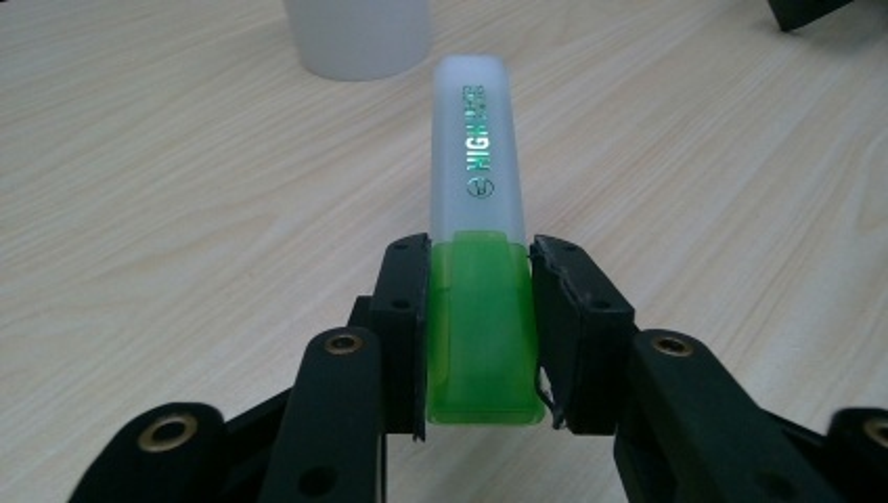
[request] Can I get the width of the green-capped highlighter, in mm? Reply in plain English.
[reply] The green-capped highlighter is roughly 21 millimeters across.
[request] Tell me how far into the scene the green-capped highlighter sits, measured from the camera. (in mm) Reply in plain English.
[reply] Judging by eye, the green-capped highlighter is 89 millimeters from the camera.
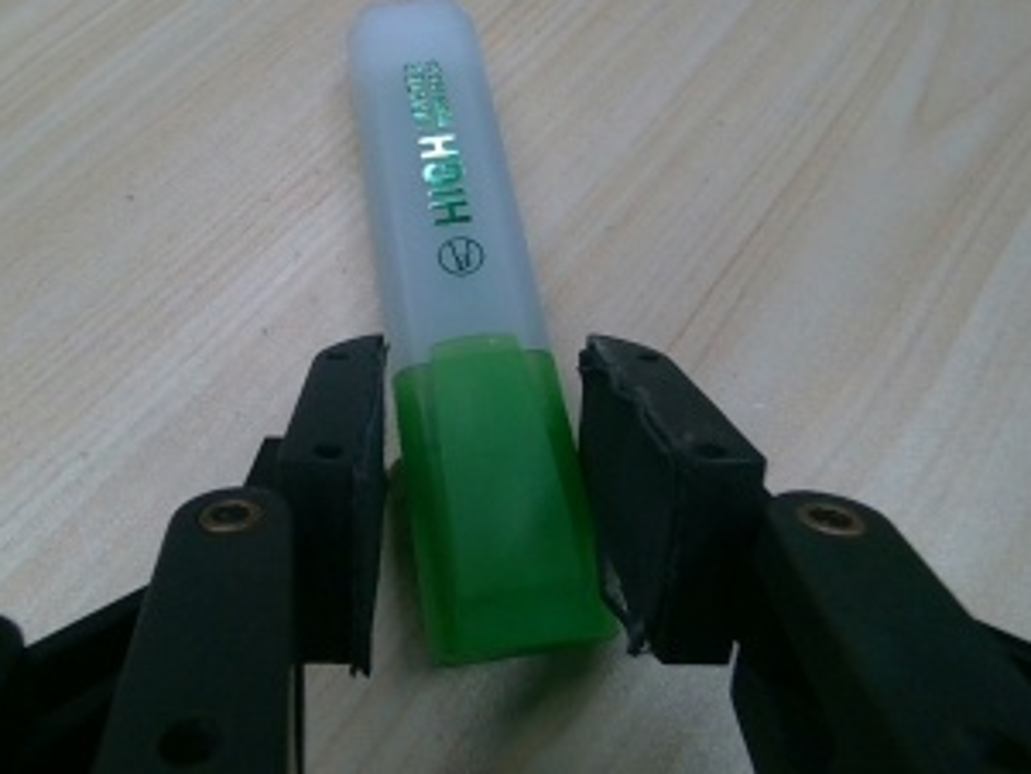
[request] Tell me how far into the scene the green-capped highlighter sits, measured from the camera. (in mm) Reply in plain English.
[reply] Judging by eye, the green-capped highlighter is 89 millimeters from the camera.
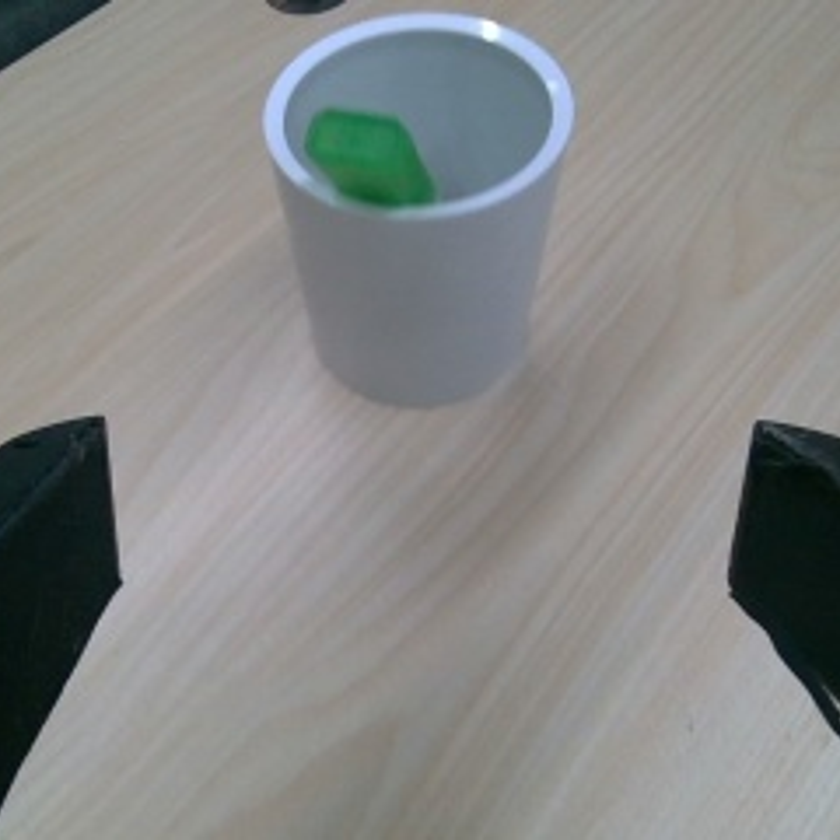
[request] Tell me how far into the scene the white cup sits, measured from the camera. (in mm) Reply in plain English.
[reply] Judging by eye, the white cup is 209 millimeters from the camera.
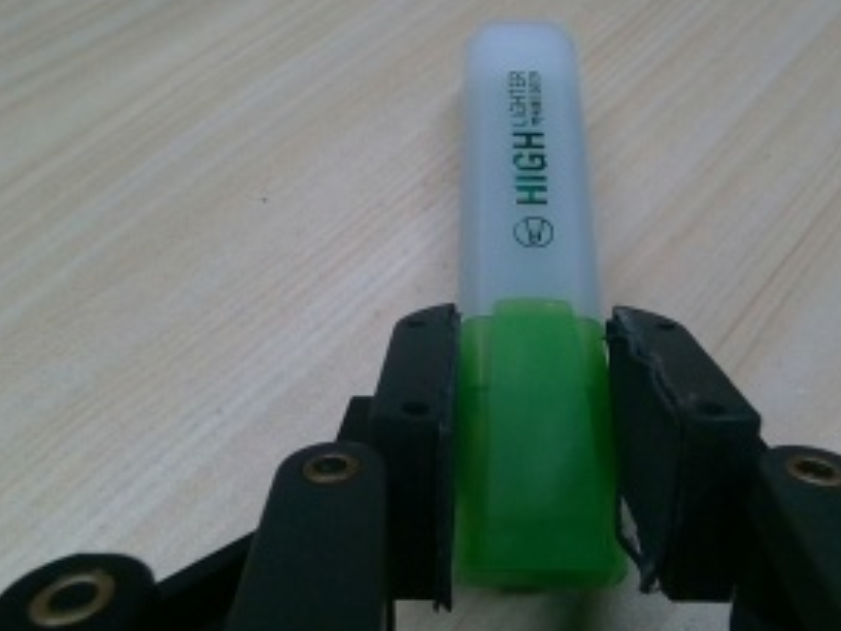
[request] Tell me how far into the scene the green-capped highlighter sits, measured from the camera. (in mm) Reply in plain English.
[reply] Judging by eye, the green-capped highlighter is 87 millimeters from the camera.
